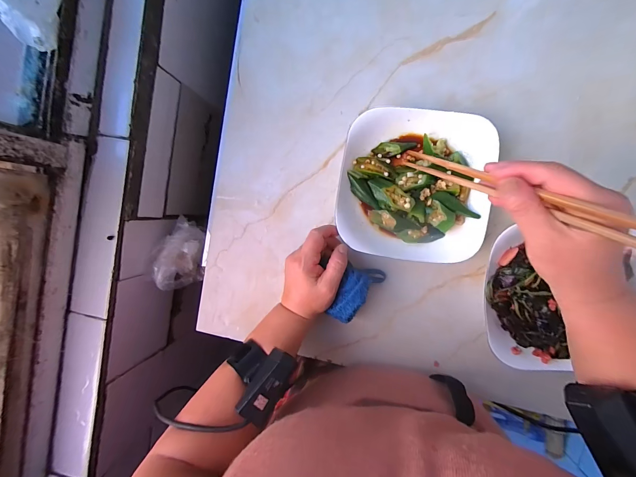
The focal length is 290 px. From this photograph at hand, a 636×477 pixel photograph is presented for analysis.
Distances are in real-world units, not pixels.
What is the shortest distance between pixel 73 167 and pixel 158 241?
0.14 meters

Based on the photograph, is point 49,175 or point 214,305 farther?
point 214,305

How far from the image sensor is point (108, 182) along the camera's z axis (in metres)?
0.39

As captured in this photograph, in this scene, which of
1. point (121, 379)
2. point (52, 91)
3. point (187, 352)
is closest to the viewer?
point (52, 91)

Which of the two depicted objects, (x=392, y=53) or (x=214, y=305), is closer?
(x=392, y=53)

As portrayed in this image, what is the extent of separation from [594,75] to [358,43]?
0.28m

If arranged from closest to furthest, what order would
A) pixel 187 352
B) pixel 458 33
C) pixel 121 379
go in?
pixel 458 33 < pixel 121 379 < pixel 187 352

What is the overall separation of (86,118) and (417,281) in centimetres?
46.8

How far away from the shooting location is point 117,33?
0.36m

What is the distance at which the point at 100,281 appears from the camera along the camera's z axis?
1.362 ft

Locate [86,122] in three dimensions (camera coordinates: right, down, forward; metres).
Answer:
(-0.284, -0.142, 0.352)

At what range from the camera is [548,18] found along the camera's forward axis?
34.1 cm

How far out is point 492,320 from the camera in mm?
358

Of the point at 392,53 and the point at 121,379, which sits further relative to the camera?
the point at 121,379

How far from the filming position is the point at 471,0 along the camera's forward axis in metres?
0.35

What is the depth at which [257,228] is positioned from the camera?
407mm

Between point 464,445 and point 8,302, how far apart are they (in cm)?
45.2

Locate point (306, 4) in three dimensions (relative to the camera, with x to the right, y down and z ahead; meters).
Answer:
(-0.015, -0.303, 0.372)

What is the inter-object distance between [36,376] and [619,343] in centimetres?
58.2

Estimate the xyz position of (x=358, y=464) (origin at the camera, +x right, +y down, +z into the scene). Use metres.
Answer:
(0.026, 0.147, 0.187)

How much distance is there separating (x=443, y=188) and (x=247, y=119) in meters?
0.28

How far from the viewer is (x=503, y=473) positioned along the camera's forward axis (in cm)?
17.8

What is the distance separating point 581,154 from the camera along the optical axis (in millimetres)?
347
